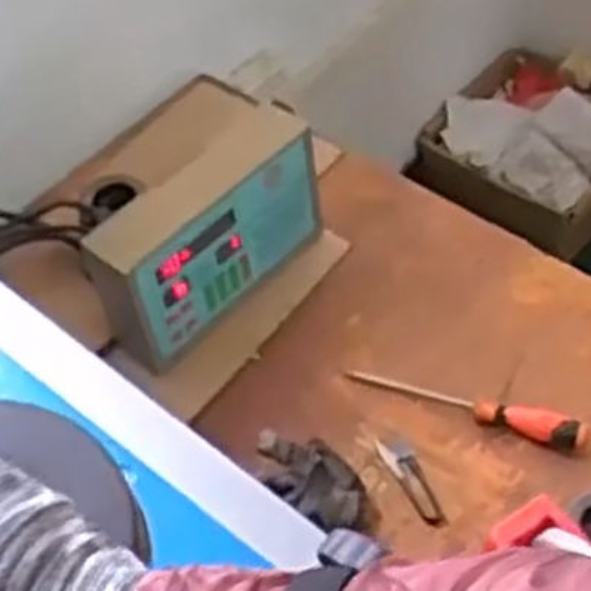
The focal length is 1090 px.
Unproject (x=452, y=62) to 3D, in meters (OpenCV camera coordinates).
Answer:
(0.263, -0.391, 1.796)

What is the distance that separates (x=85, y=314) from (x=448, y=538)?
407 mm

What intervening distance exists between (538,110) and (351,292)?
833 millimetres

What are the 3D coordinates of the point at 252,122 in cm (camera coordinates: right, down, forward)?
(-3.6, -15.2, 95.9)

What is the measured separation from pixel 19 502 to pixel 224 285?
0.60 m

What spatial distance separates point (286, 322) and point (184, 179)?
0.18 metres

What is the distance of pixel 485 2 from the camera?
5.847ft

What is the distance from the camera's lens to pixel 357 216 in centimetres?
110.4

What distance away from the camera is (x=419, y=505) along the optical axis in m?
0.93

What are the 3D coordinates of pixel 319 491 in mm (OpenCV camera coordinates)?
(21, 158, 895)

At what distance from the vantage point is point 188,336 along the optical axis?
1021 mm

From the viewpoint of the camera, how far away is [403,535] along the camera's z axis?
925 mm

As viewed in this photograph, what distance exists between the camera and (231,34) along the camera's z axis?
134.6 cm

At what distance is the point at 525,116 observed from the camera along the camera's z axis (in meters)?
1.77

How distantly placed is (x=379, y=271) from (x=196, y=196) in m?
0.22

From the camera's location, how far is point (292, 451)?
2.988 feet

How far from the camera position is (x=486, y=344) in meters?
1.01

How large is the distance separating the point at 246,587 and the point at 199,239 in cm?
58.0
